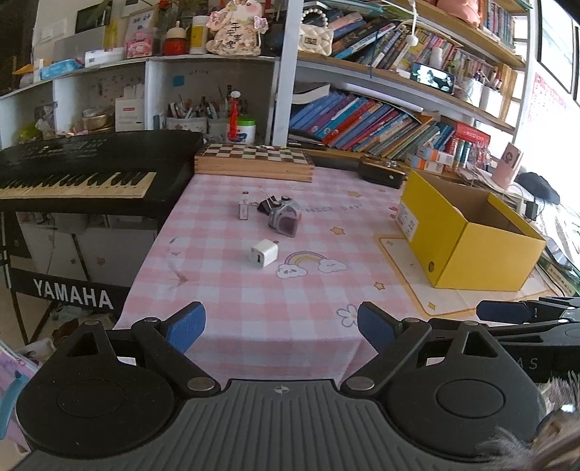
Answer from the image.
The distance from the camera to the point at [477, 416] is 4 cm.
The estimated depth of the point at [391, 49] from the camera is 66 cm.
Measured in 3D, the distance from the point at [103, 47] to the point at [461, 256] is 125 cm.
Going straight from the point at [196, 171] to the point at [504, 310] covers 64 cm.
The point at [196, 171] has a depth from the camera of 62 cm.
